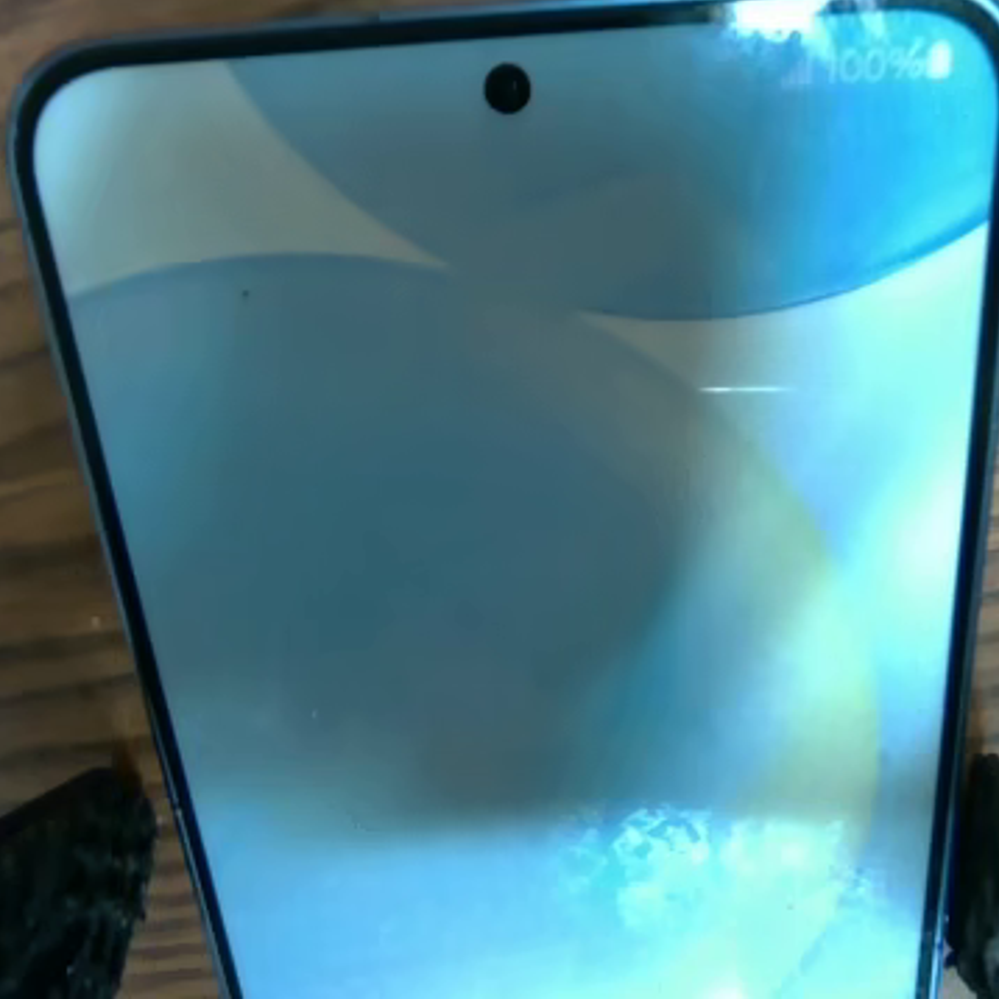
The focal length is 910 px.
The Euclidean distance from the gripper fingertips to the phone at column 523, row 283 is 0.056 metres.
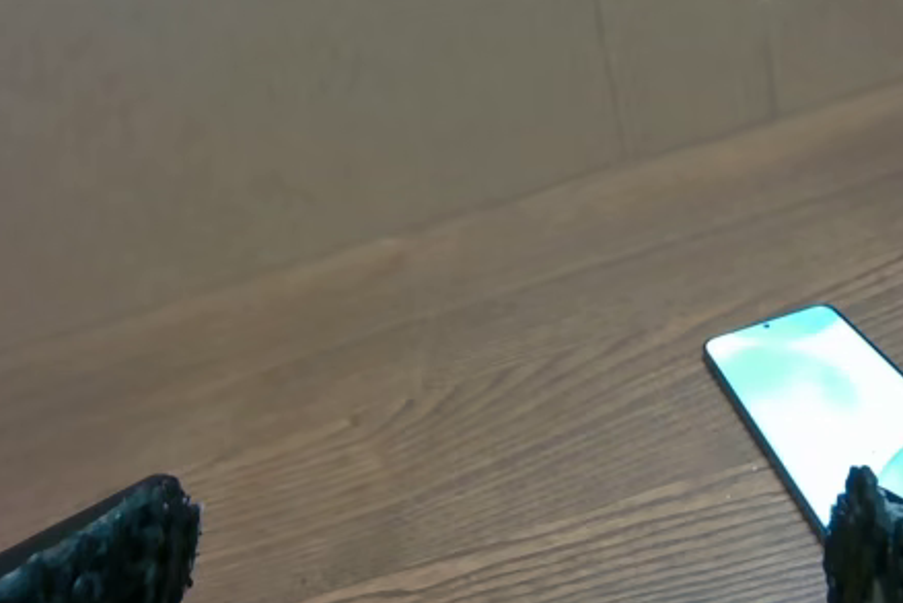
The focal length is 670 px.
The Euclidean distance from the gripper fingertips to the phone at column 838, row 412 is 0.252 metres.
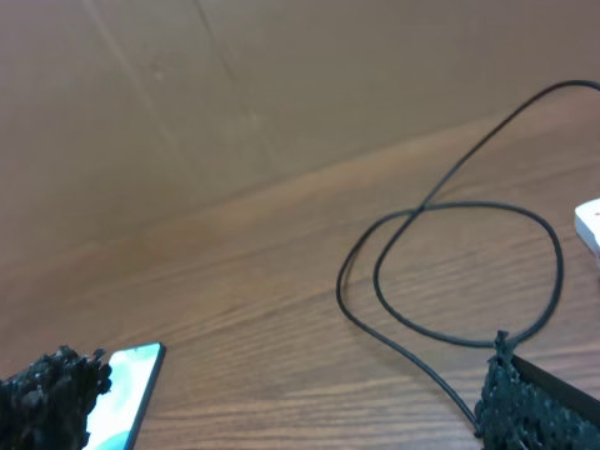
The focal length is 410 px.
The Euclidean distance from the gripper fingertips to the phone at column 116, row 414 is 0.400 metres.
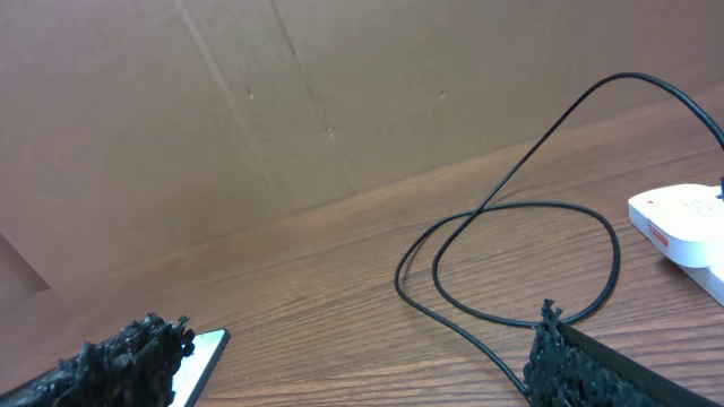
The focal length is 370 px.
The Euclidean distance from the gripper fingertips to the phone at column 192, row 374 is 0.373 metres.
